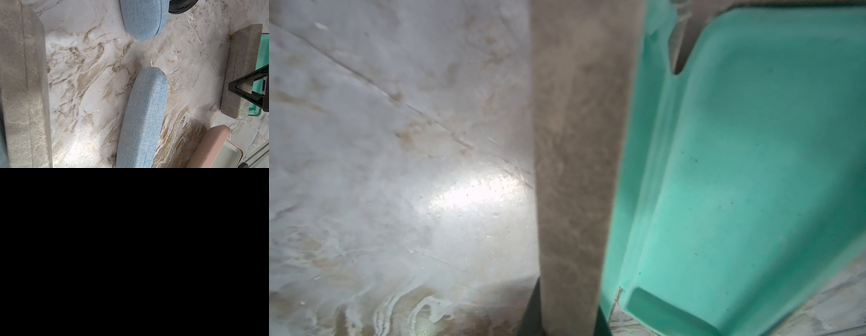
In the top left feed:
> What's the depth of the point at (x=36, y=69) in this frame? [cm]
11.7 centimeters
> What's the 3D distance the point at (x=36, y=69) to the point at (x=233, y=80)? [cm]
33.4 centimeters
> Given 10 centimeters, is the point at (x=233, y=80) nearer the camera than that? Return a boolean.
False
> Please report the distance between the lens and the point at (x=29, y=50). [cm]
11.4 centimeters
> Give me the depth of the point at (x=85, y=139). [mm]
211 millimeters
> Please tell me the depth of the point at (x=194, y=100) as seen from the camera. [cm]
33.6 centimeters
